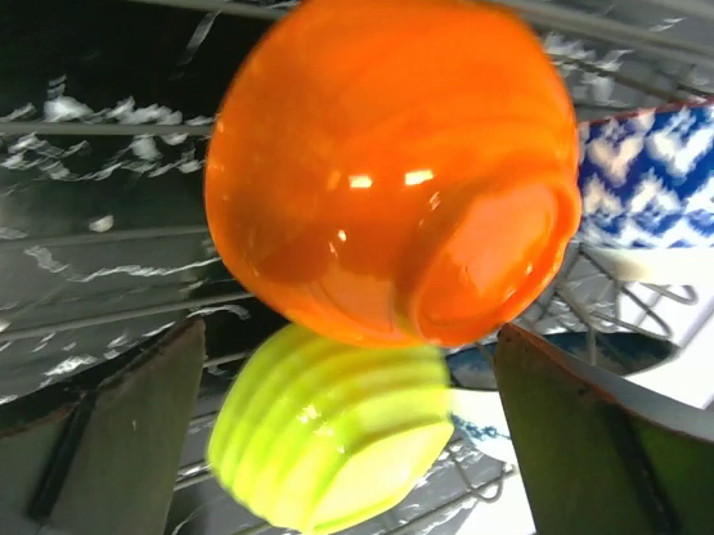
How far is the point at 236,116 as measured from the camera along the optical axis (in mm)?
112

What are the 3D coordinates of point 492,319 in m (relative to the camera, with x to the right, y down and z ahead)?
(0.035, 0.014, 0.133)

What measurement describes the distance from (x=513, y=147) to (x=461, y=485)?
19.67 inches

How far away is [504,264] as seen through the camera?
12.1cm

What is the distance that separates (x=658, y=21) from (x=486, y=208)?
20.4 centimetres

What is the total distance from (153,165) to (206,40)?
0.040 metres

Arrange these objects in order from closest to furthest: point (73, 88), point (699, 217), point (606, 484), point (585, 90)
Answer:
1. point (606, 484)
2. point (73, 88)
3. point (699, 217)
4. point (585, 90)

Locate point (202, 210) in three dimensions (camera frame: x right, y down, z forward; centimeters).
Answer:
(-5.2, -1.9, 17.0)

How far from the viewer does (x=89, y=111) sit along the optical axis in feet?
0.438

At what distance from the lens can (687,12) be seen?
24.3 centimetres

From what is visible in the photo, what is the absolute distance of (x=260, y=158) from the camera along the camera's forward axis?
110 millimetres

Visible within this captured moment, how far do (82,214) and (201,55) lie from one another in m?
0.059

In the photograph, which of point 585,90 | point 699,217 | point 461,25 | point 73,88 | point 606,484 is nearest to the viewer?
point 606,484

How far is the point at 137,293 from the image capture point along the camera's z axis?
17.7cm

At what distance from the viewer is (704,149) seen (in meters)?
0.144

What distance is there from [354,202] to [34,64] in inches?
3.48

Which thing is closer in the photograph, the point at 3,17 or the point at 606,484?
the point at 606,484

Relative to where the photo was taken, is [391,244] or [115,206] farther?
[115,206]

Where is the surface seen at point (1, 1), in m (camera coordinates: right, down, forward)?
(-0.080, -0.060, 0.111)

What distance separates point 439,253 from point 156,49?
3.72 inches

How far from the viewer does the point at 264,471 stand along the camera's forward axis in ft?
0.550

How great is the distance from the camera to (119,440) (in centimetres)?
9.5

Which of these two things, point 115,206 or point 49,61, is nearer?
point 49,61
